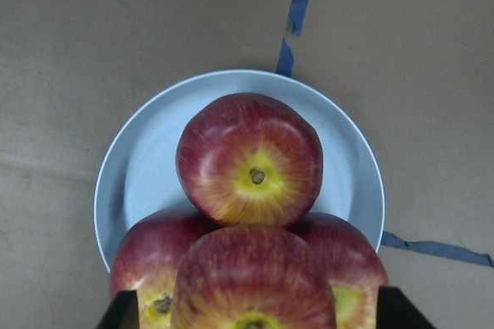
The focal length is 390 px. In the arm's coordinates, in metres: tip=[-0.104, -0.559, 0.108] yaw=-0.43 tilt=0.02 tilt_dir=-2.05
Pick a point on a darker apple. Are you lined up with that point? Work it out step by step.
Darker apple: pixel (353, 266)
Spot straight below the gripper: (256, 300)
Offset right in the image ≈ 0.052 m
Offset up in the image ≈ -0.004 m
Image right, in the arm's axes = (cos(yaw), sin(yaw)) = (cos(-0.43), sin(-0.43)) = (0.909, -0.417)
Image up, in the arm's axes = (-sin(yaw), cos(yaw)) = (0.417, 0.909)
Move = offset right · image right + offset up · image up = 0.052 · (0.909, -0.417) + (-0.004) · (0.417, 0.909) = (0.046, -0.025) m
New position = tip + move = (-0.104, -0.559) + (0.046, -0.025) = (-0.058, -0.584) m
Length of the move = √(0.046² + (-0.025)²) = 0.052 m
Lined up (within 0.02 m)? 0.052 ≥ 0.02, so no
